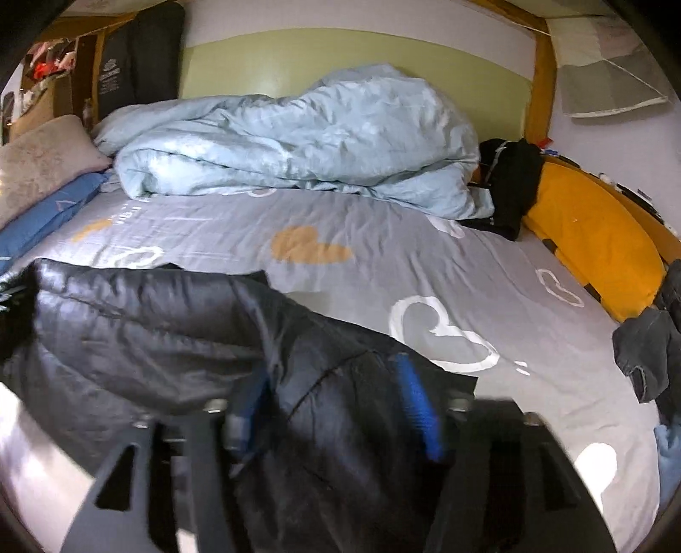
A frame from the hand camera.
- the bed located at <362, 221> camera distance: 49.9 cm
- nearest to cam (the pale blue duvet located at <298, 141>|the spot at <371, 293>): the spot at <371, 293>
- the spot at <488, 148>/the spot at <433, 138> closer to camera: the spot at <433, 138>
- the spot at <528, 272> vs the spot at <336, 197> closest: the spot at <528, 272>
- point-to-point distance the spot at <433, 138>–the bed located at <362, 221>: 26.8 cm
